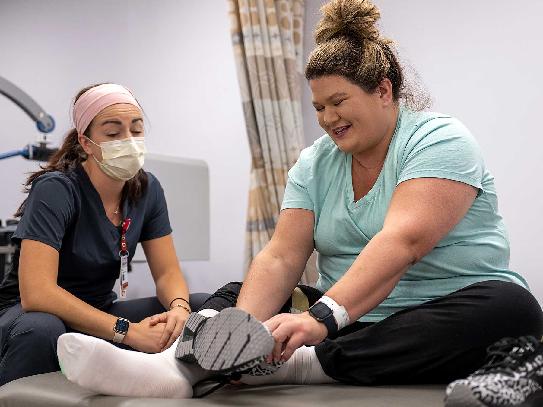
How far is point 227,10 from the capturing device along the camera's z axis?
3499mm

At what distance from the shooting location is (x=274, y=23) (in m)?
2.91

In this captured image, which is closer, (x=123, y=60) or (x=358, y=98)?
(x=358, y=98)

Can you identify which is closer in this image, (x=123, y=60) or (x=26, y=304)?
(x=26, y=304)

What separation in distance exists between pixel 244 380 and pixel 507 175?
1.96 meters

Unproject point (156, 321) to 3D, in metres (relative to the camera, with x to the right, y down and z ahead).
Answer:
(-0.30, 0.31, 1.51)

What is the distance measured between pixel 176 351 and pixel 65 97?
3.57 meters

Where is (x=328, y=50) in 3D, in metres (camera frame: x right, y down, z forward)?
(0.13, -0.35, 1.33)

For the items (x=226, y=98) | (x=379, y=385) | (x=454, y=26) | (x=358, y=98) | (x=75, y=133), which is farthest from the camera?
(x=226, y=98)

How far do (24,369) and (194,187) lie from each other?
1.67 meters

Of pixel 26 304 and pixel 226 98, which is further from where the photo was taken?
pixel 226 98

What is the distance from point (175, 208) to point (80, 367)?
6.22ft

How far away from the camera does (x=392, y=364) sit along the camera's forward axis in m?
1.08

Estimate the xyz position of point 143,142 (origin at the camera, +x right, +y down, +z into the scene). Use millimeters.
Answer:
(-385, -183, 1736)

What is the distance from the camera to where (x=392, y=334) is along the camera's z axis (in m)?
1.08

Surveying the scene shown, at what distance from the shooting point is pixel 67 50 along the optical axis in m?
4.21

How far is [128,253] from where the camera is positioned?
1725mm

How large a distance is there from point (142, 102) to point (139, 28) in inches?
19.3

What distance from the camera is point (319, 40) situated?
1435 mm

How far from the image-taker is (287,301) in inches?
55.1

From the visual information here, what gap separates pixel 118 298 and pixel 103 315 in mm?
1471

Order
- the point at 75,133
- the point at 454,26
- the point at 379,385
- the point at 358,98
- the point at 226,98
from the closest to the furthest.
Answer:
the point at 379,385 < the point at 358,98 < the point at 75,133 < the point at 454,26 < the point at 226,98

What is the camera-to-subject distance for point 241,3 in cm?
288
